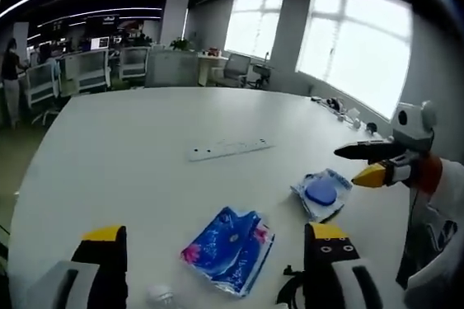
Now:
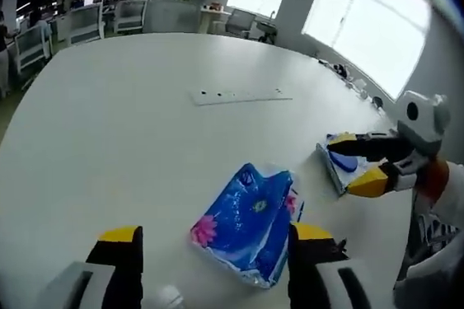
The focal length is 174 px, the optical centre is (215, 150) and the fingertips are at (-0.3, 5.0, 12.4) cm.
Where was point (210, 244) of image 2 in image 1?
[194, 262]
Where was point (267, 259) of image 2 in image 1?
[238, 276]
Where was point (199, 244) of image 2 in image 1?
[185, 262]
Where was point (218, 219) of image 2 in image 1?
[201, 246]
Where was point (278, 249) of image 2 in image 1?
[247, 268]
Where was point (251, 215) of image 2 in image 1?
[227, 244]
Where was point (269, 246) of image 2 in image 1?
[239, 267]
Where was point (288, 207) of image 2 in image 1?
[257, 238]
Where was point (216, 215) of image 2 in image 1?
[200, 243]
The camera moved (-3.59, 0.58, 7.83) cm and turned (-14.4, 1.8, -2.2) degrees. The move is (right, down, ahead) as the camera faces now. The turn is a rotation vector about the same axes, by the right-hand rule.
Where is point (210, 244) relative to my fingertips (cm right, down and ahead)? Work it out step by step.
Match in image 1: (194, 262)
Lens distortion: too large to triangulate
Depth by eye ≈ 15.4 cm
Right of the camera ≈ -0.5 cm
Down from the camera ≈ 9.2 cm
From the fingertips = (right, down, depth) − fingertips = (-0.5, 9.2, 15.4) − (-0.3, 5.0, 12.4) = (-0.2, 4.2, 3.0) cm
Would closing now pinch that exact spot? no
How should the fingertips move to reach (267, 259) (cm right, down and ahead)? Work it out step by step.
Match in image 1: (238, 276)
Lens distortion: too large to triangulate
Depth by eye ≈ 15.0 cm
Right of the camera ≈ 5.4 cm
Down from the camera ≈ 11.4 cm
From the fingertips = (right, down, depth) − fingertips = (5.4, 11.4, 15.0) − (-0.3, 5.0, 12.4) = (5.7, 6.4, 2.6) cm
Would closing now pinch that exact spot? no
